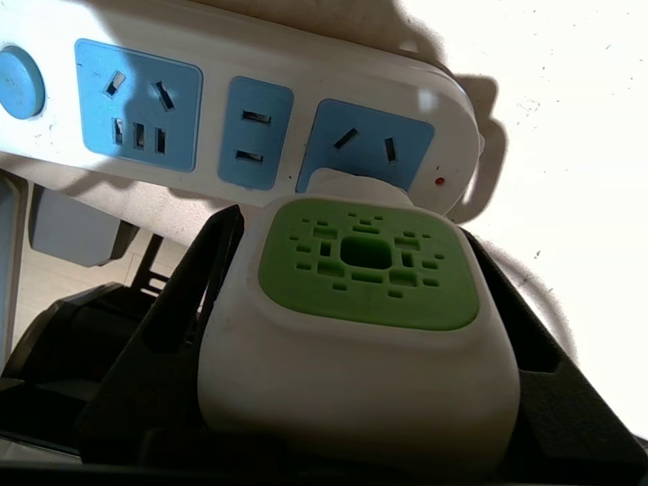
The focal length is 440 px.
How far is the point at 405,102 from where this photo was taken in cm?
13.6

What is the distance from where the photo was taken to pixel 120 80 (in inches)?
5.28

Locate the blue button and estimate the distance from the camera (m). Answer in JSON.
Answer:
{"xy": [18, 83], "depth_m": 0.132}

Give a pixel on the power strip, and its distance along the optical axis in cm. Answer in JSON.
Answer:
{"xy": [188, 128], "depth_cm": 14.2}

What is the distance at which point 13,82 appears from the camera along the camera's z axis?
0.433 ft

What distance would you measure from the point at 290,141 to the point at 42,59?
0.08 m

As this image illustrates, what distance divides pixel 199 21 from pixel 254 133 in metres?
0.04

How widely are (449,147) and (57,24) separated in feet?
0.41

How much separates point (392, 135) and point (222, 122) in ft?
0.18

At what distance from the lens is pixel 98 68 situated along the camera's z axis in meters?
0.13

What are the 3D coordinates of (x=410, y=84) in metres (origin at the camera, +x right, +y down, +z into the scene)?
(0.026, -0.048, 0.134)

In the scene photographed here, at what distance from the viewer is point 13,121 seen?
143mm

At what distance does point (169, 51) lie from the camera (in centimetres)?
12.8

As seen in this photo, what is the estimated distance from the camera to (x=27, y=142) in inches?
5.80

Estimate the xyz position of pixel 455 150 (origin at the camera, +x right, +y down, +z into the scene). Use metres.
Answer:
(0.043, -0.030, 0.145)

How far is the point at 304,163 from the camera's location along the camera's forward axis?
0.485ft
